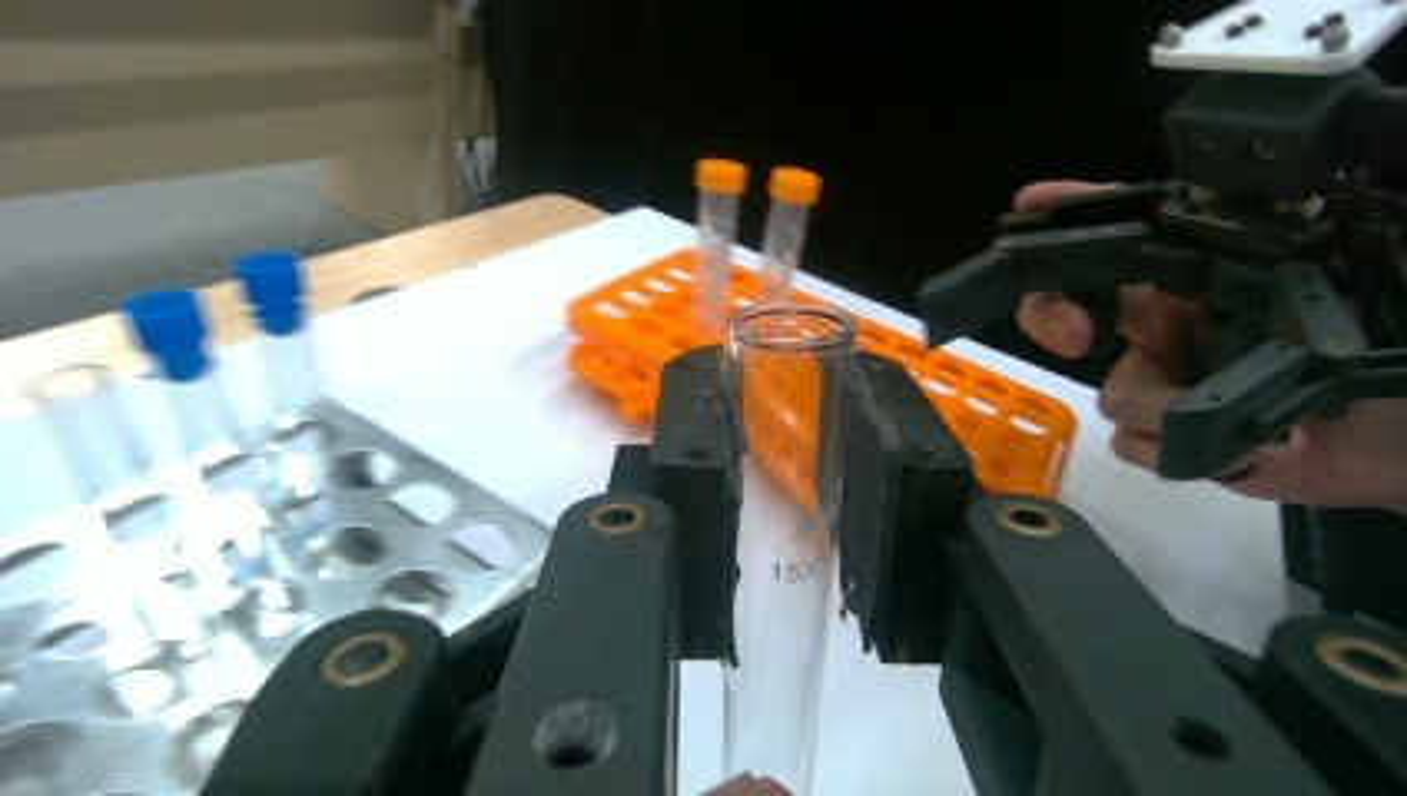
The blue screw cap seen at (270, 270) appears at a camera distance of 19.1 cm.
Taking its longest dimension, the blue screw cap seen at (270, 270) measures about 2.2 cm.
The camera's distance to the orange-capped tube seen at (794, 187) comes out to 33.2 cm.
